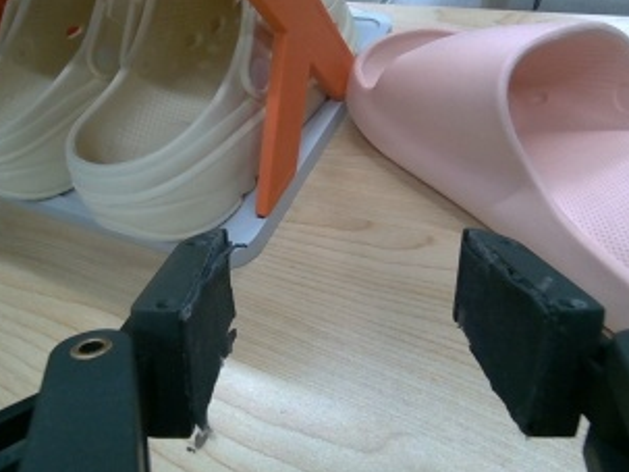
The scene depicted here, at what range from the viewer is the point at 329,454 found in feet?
0.573

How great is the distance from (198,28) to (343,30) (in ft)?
0.331

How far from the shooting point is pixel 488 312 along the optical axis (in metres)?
0.090

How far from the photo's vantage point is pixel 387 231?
24.0cm

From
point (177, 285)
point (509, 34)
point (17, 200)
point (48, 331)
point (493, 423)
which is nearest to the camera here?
point (177, 285)

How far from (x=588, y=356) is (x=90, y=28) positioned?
0.986 feet

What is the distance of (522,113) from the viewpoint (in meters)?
0.258

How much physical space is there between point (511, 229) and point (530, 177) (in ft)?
0.086

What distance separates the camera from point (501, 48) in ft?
0.624

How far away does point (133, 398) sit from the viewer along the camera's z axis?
58mm

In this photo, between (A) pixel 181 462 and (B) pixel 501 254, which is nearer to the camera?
(B) pixel 501 254

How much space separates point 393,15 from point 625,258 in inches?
11.43

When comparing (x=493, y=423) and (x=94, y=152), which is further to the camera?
(x=94, y=152)

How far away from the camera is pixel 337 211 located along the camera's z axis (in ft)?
0.833

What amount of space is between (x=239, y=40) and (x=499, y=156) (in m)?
0.139

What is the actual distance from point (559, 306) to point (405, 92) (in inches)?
7.17

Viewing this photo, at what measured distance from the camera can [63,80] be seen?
25.9 cm

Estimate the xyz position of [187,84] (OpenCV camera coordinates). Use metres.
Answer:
(-0.079, -0.095, 0.282)

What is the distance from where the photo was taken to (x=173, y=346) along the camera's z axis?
0.071 metres

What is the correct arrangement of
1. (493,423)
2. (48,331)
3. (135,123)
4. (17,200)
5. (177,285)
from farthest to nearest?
(17,200), (135,123), (48,331), (493,423), (177,285)

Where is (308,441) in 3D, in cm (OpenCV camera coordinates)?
(-0.2, 8.2, 17.9)

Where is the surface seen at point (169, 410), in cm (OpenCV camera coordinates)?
(-2.4, 2.9, 7.4)

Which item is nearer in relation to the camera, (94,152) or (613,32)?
(613,32)
